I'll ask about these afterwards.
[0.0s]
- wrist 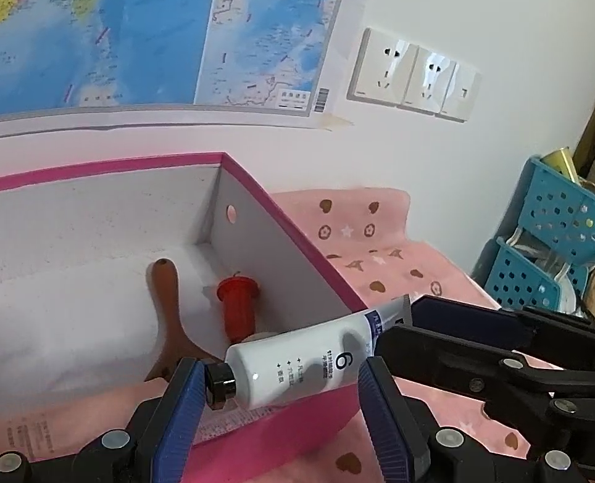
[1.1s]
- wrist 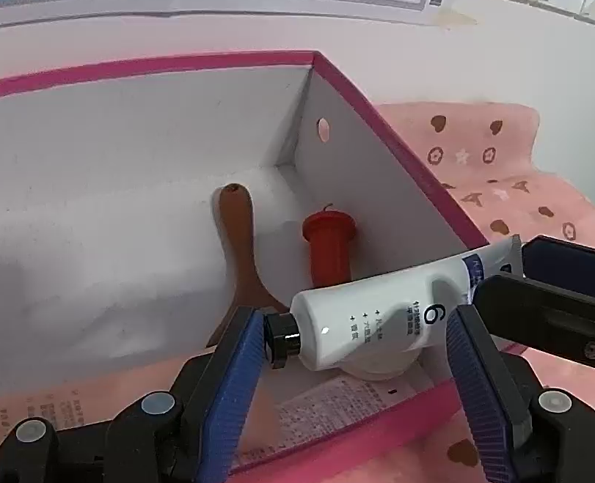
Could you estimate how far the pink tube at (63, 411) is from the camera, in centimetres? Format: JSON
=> {"result_cm": 16.2}
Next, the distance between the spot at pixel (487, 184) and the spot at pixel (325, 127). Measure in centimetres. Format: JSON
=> {"result_cm": 20.9}
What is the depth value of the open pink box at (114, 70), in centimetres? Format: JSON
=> {"result_cm": 25.1}
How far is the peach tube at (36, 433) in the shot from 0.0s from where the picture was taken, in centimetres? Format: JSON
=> {"result_cm": 14.5}
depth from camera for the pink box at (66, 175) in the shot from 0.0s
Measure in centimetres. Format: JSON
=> {"result_cm": 26.0}
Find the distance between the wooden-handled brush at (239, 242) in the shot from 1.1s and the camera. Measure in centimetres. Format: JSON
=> {"result_cm": 29.6}
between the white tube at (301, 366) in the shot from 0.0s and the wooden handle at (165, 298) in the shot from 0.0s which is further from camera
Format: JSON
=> {"result": "wooden handle"}
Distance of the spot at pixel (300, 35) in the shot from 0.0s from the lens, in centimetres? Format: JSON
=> {"result_cm": 33.7}
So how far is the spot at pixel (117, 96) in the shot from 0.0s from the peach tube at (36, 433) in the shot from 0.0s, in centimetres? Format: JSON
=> {"result_cm": 26.4}
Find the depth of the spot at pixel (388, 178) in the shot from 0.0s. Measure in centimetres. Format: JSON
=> {"result_cm": 52.6}
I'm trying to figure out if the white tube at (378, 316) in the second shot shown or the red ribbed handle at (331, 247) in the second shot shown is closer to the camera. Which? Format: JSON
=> {"result": "white tube"}
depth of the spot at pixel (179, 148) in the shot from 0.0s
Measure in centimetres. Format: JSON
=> {"result_cm": 34.6}
